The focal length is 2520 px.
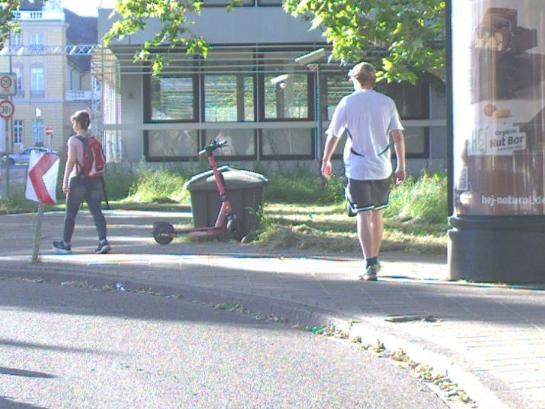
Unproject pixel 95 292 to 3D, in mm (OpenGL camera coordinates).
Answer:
(-1575, -782, -22498)

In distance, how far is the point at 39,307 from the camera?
20846 millimetres

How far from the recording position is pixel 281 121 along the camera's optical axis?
198 feet

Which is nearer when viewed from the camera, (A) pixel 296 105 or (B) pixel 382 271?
(B) pixel 382 271

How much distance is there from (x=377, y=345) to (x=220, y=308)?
3.50 m

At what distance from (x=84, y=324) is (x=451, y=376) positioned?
4.89m

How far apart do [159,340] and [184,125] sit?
43.5 m

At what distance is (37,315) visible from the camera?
20062 millimetres

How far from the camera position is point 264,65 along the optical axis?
6037 centimetres

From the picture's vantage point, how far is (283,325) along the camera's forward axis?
18904 mm

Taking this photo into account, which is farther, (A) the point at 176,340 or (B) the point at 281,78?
(B) the point at 281,78

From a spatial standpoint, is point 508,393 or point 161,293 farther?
point 161,293

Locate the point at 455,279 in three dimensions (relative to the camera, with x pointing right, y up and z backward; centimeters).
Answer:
(159, -64, -2184)

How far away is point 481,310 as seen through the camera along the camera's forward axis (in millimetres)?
18415

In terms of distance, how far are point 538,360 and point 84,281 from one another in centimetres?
962

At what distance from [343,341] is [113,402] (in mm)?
3808

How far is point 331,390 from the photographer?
14402 millimetres

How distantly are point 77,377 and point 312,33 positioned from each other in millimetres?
45463

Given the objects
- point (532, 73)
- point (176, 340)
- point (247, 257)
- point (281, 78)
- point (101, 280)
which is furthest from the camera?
point (281, 78)

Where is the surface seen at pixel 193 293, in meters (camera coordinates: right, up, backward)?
(-0.69, -0.77, -21.91)

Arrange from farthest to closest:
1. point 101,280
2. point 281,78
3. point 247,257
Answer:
point 281,78 → point 247,257 → point 101,280

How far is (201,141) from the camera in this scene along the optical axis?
201ft

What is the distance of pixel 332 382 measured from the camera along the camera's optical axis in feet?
49.0
